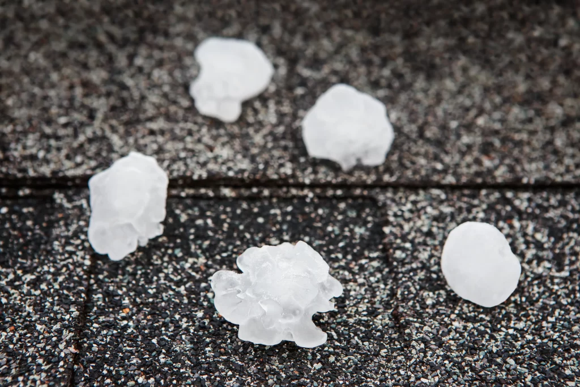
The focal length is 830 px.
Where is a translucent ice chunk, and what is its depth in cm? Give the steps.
Location: (277, 294)
Opposite edges: (214, 298), (341, 291)
Size in the image = √((341 - 214)² + (298 - 291)²) = 127 px
True size ≈ 4.3 cm
Distance = focal length · true size / size in the image = 830 · 4.3 / 127 = 28.1 cm
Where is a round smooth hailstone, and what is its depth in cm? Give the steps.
Location: (347, 127)
Opposite edges: (306, 116), (391, 141)
Size in the image = √((391 - 306)² + (141 - 116)²) = 89 px
True size ≈ 3.7 cm
Distance = focal length · true size / size in the image = 830 · 3.7 / 89 = 34.5 cm
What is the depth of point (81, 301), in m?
0.293
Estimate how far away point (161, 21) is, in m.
0.384
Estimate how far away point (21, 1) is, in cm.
37.1
